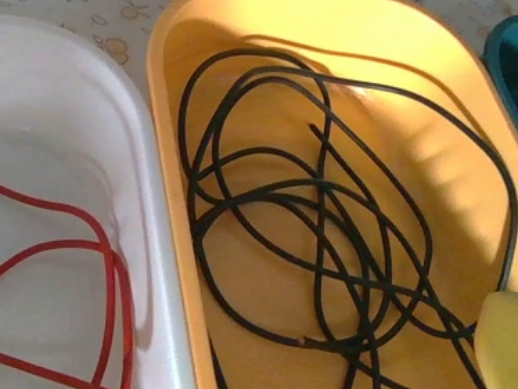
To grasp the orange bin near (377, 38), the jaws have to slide right.
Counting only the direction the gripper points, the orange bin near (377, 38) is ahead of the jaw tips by 19.2 centimeters.
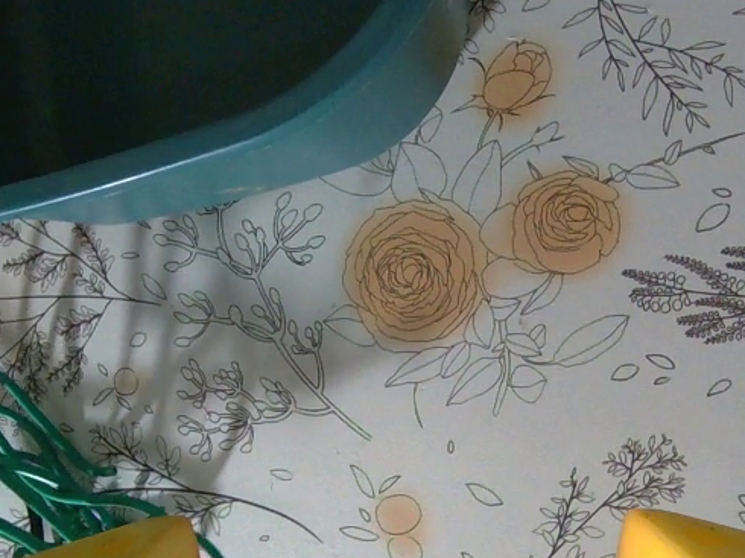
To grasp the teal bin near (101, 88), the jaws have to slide left.
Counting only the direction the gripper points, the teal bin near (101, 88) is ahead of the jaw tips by 12.5 centimeters.
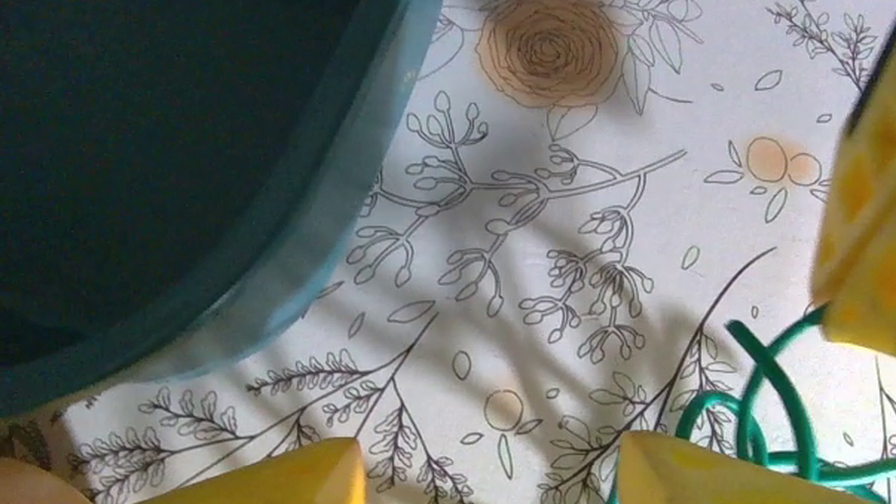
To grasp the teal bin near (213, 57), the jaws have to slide left.
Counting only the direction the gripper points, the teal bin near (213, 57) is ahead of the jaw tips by 8.9 centimeters.
